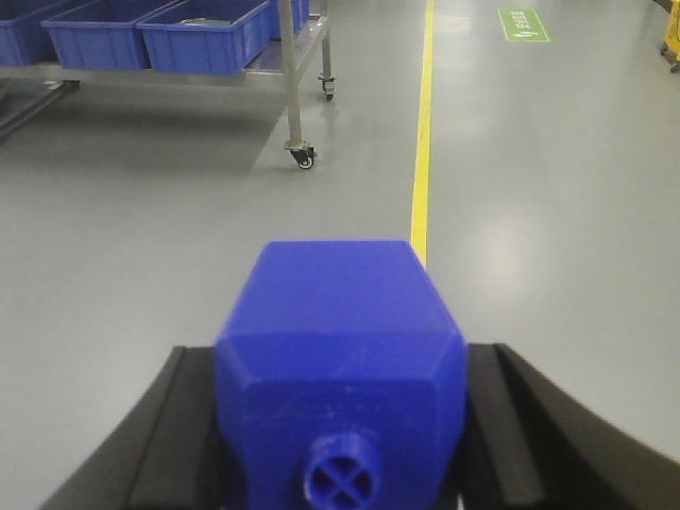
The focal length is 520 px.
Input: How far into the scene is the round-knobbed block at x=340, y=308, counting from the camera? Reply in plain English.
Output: Depth: 101mm.
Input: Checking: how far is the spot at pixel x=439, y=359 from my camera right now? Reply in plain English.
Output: Its depth is about 85mm.
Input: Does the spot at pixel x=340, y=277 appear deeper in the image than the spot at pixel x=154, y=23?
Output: No.
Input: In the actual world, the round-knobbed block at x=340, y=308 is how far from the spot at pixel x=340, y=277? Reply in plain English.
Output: Around 16mm.
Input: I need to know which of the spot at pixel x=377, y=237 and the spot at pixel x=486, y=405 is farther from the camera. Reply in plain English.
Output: That would be the spot at pixel x=377, y=237.
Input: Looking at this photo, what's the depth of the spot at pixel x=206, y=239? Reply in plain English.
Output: Its depth is about 1810mm.
